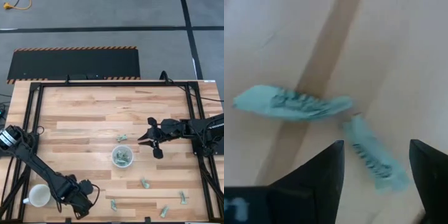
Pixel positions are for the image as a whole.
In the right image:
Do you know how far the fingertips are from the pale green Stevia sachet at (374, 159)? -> 25 mm
